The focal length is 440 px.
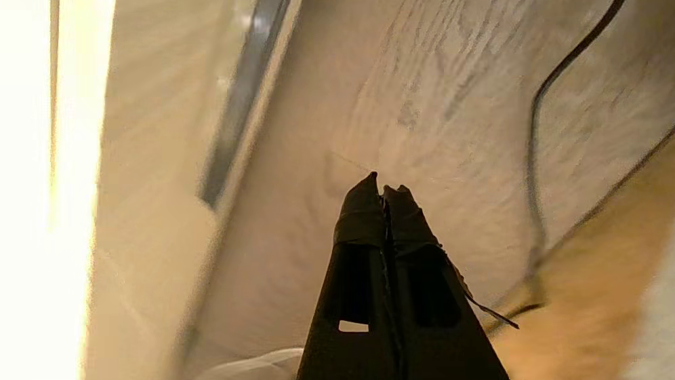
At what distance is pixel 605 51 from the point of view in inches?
20.21

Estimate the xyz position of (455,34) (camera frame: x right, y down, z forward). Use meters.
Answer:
(0.141, -0.185, 0.536)

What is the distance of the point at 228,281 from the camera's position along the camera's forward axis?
85.9 centimetres

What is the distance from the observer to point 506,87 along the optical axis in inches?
21.96

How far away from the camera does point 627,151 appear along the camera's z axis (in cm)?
56.5

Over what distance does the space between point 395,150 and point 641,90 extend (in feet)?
0.998

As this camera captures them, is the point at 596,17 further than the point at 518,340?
No

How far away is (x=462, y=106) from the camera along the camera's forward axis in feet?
1.902

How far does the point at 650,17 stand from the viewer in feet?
1.599

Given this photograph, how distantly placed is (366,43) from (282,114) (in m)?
0.156

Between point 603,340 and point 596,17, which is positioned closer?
point 596,17

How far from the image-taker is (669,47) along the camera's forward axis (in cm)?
49.7

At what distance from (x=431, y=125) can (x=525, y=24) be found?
6.37 inches

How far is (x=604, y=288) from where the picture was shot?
0.679m

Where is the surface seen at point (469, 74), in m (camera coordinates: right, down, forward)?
(0.165, -0.143, 0.558)

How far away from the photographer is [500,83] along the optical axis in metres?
0.556

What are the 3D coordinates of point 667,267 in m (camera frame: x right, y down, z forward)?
(0.487, 0.114, 0.635)

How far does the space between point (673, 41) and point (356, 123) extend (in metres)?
0.374

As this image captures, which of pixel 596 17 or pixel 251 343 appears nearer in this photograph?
pixel 596 17

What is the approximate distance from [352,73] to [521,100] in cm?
21.8

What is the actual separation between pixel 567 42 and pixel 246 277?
2.117 feet

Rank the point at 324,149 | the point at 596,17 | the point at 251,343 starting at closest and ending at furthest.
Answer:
the point at 596,17 < the point at 324,149 < the point at 251,343

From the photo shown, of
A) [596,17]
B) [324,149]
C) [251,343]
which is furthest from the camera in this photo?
[251,343]
